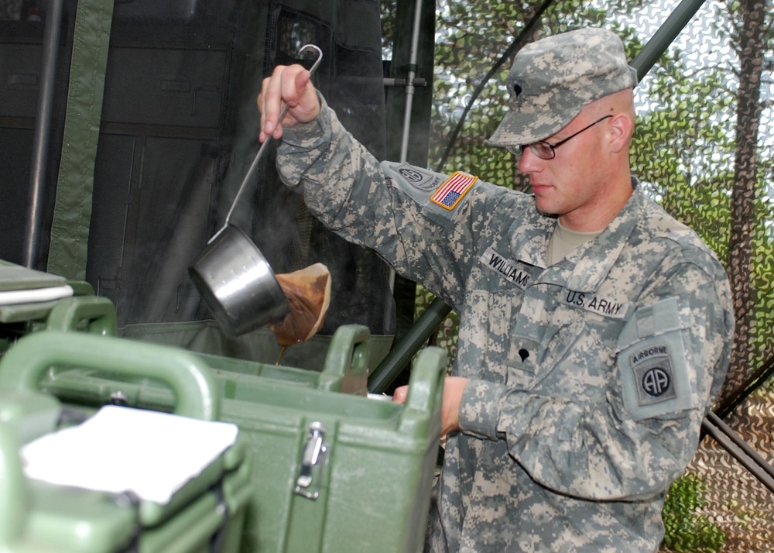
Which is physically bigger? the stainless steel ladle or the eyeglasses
The stainless steel ladle.
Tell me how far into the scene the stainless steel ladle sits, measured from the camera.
1.51 metres.
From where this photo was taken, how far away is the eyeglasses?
1.73 metres.
